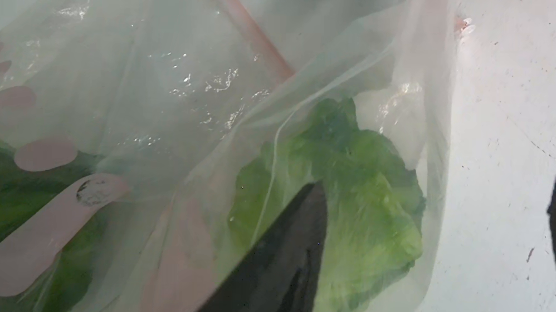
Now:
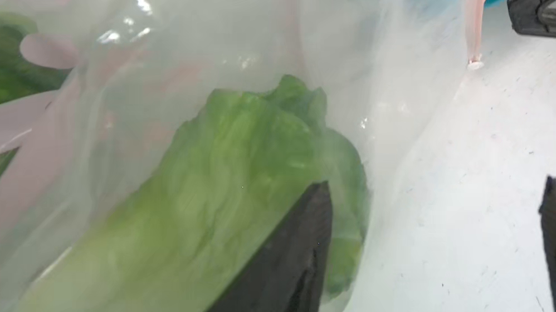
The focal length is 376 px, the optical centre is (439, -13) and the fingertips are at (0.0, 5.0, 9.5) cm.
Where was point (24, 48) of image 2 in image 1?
[21, 163]
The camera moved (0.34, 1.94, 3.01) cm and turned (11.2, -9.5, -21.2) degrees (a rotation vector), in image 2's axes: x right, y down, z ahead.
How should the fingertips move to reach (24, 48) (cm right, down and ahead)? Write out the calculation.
In image 1: (21, 163)
Lens distortion: small, but non-square pixels can throw off triangulation
Estimated depth ≈ 21.4 cm
Right of the camera ≈ -23.8 cm
Down from the camera ≈ 3.3 cm
From the fingertips = (right, down, depth) − fingertips = (-23.8, 3.3, 21.4) − (0.0, 5.0, 9.5) = (-23.8, -1.7, 11.9) cm
If I closed now, would that point be between the fingertips? no
